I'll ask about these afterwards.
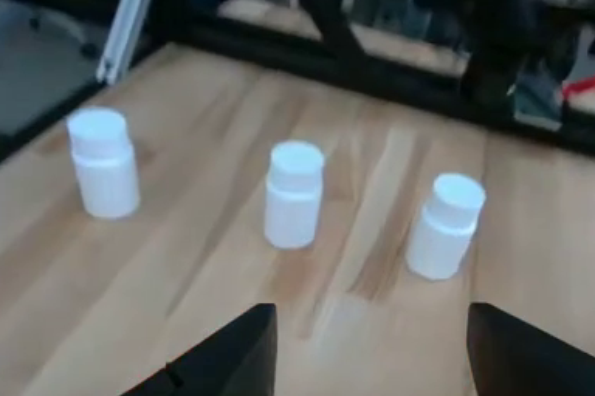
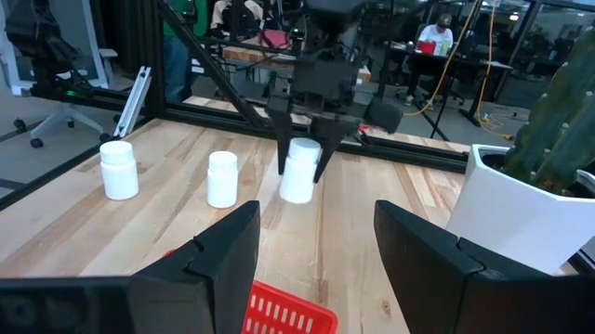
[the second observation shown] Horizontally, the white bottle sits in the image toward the left.
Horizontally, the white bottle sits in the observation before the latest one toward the right.
